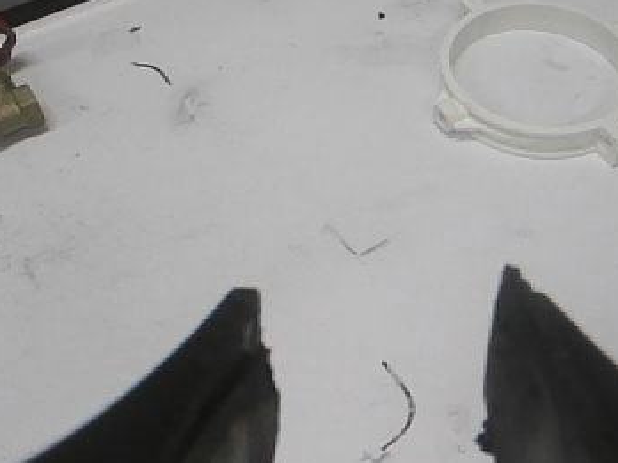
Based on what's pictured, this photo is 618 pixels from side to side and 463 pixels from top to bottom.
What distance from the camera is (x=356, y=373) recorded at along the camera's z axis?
40.8 centimetres

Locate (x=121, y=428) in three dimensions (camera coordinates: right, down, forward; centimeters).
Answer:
(-1.7, 1.8, 8.6)

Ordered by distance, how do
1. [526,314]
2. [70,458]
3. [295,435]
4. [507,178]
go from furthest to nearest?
[507,178]
[295,435]
[526,314]
[70,458]

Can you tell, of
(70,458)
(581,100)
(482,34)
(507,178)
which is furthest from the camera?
(482,34)

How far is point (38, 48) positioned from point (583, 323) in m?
0.371

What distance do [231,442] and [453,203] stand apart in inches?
14.85

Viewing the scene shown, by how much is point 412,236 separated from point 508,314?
33.8 centimetres

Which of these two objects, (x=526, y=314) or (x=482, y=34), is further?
(x=482, y=34)

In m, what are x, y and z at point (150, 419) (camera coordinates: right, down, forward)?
(-0.015, 0.018, 0.088)

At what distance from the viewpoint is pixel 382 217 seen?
1.514 feet

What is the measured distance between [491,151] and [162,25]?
232mm

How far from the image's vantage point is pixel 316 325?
42.4 centimetres

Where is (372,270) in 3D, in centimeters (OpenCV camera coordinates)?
(3.2, 2.0, 44.2)

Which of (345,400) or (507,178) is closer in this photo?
(345,400)

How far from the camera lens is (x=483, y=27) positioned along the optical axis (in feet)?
1.775

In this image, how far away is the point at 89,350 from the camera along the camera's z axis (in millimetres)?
425

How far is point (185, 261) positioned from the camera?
0.452m

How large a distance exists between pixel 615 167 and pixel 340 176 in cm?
15.4

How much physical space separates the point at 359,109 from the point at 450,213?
0.094 m

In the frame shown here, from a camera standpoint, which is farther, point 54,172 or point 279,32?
point 279,32

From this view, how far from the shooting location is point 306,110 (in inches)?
20.23

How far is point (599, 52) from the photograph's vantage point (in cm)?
53.2

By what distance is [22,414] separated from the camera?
0.408 metres
